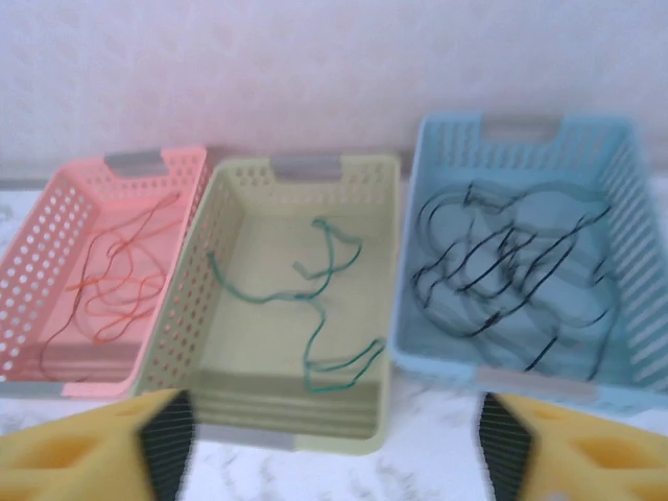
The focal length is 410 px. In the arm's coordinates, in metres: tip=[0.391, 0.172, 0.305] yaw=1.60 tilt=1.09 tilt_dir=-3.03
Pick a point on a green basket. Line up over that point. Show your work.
Green basket: at (282, 433)
Spot straight below the gripper: below the image
Offset right in the image ~ -0.075 m
Offset up in the image ~ 0.043 m
Image right, in the arm's axes = (cos(yaw), sin(yaw)) = (cos(1.60), sin(1.60)) = (-0.029, 1.000)
Image up, in the arm's axes = (-sin(yaw), cos(yaw)) = (-1.000, -0.029)
Move = offset right * image right + offset up * image up = -0.075 * (-0.029, 1.000) + 0.043 * (-1.000, -0.029) = (-0.041, -0.076) m
New position = tip + move = (0.391, 0.172) + (-0.041, -0.076) = (0.350, 0.096) m
Distance to move = sqrt((-0.041)**2 + (-0.076)**2) = 0.086 m
Lined up already (within 0.02 m)? 0.086 >= 0.02, so no
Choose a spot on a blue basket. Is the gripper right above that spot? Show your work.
Blue basket: at (438, 136)
Spot straight below the gripper: below the image
Offset right in the image ~ 0.083 m
Offset up in the image ~ 0.361 m
Image right, in the arm's axes = (cos(yaw), sin(yaw)) = (cos(1.60), sin(1.60)) = (-0.029, 1.000)
Image up, in the arm's axes = (-sin(yaw), cos(yaw)) = (-1.000, -0.029)
Move = offset right * image right + offset up * image up = 0.083 * (-0.029, 1.000) + 0.361 * (-1.000, -0.029) = (-0.363, 0.073) m
New position = tip + move = (0.391, 0.172) + (-0.363, 0.073) = (0.028, 0.245) m
Distance to move = sqrt((-0.363)**2 + 0.073**2) = 0.370 m
Lined up (within 0.02 m)? 0.370 >= 0.02, so no
